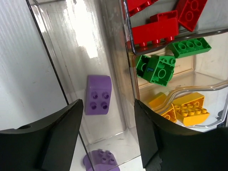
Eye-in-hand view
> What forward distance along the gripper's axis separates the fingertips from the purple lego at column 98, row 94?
approximately 1.3 in
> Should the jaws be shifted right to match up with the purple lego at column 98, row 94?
no
